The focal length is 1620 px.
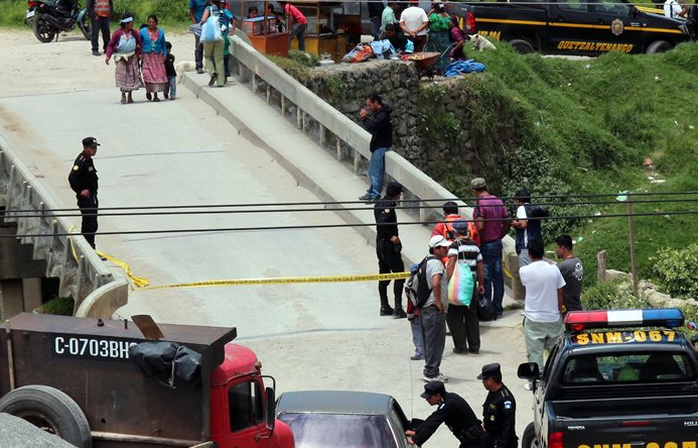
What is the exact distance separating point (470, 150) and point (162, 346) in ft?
69.1

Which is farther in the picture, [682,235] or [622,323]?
[682,235]

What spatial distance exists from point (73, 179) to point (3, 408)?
32.1 ft

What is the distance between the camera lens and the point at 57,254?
73.9 ft

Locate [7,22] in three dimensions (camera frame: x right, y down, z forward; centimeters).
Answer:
(-867, -510, 4111)

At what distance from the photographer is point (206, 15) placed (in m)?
30.3

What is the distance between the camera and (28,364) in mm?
13075

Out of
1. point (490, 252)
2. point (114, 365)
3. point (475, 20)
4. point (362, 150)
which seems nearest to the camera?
point (114, 365)

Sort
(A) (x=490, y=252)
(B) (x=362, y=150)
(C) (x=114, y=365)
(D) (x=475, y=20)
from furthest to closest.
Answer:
(D) (x=475, y=20)
(B) (x=362, y=150)
(A) (x=490, y=252)
(C) (x=114, y=365)

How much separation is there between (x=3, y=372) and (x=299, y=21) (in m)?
19.6

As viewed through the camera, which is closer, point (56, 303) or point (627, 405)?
point (627, 405)

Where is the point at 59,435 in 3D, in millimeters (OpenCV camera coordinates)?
(-2221, 1621, 12415)

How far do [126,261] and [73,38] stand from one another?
17892 mm

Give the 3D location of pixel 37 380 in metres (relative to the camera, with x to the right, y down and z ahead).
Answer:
(-2.51, 1.26, 13.05)

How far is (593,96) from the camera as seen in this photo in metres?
35.3

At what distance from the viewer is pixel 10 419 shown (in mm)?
11682

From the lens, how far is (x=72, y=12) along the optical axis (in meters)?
38.9

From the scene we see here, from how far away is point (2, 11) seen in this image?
4174 centimetres

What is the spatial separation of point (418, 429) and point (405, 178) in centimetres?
996

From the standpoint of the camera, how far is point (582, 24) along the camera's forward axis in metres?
36.8

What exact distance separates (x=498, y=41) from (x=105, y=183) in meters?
14.3

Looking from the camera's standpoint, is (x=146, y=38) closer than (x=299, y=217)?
No

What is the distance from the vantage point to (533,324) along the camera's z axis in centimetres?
1790
